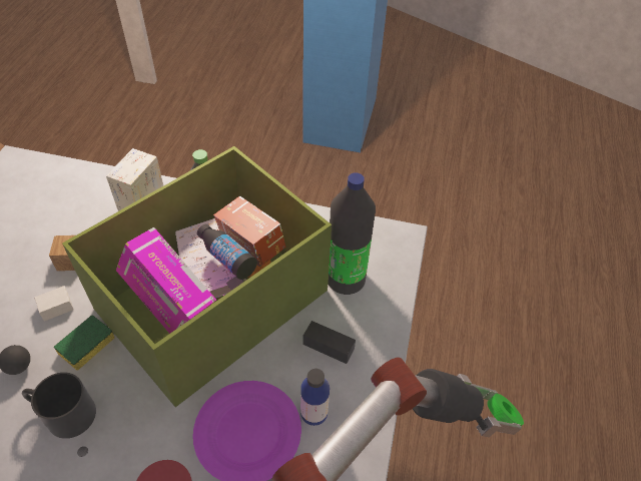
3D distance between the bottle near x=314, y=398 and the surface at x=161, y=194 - 51 centimeters
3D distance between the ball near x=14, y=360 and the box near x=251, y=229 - 51 centimeters
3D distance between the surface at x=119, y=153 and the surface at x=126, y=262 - 190 centimeters
